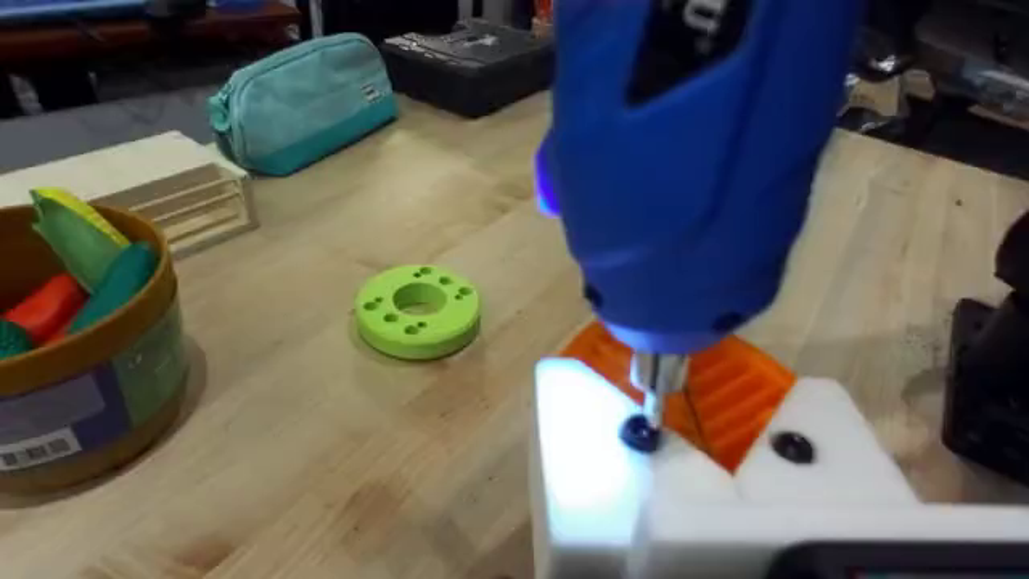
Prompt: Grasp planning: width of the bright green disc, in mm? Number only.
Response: 86

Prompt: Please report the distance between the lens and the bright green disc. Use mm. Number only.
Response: 435

